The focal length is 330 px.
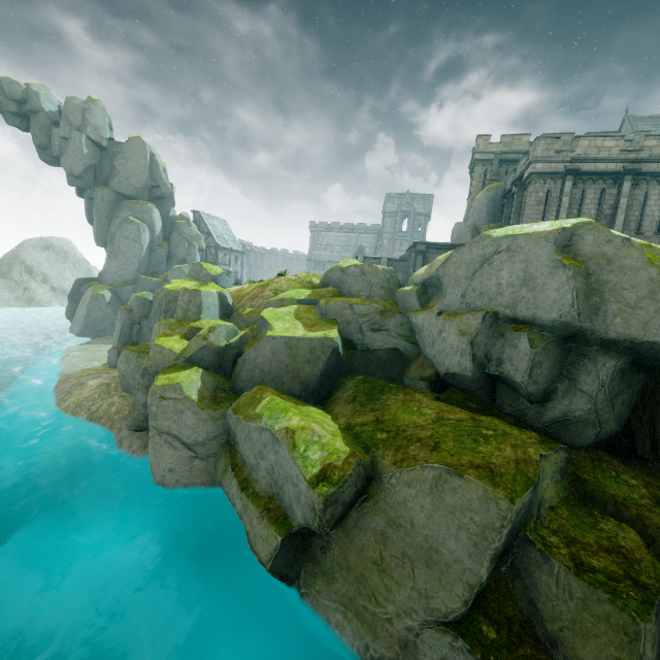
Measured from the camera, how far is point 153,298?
2580cm

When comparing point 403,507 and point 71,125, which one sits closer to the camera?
point 403,507

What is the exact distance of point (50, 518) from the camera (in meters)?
13.6

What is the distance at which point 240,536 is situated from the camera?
12.4 metres

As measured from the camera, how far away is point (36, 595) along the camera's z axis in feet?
35.5

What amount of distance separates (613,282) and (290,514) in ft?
35.2

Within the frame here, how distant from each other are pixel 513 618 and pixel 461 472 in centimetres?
297

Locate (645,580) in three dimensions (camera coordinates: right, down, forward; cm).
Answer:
(631, 501, 661)

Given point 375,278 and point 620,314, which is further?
point 375,278

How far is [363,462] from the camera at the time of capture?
8664 mm

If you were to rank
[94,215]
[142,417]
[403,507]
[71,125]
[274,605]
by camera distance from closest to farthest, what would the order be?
[403,507], [274,605], [142,417], [71,125], [94,215]

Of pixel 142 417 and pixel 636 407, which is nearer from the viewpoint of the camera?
pixel 636 407

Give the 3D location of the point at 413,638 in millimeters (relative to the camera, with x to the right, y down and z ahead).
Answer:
(1835, 6826, 7293)

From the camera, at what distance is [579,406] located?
927 centimetres

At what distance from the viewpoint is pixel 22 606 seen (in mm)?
10664

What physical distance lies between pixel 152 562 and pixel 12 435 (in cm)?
1447

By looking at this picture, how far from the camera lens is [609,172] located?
19562mm

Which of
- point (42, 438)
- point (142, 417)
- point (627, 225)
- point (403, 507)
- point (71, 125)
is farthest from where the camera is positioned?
point (71, 125)

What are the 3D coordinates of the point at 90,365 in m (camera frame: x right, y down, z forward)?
(-19.06, 2.83, 26.23)

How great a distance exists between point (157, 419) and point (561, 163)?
2597 centimetres

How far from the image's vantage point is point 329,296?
1841 cm

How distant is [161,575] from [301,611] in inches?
191

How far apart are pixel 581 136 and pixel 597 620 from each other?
2389 cm
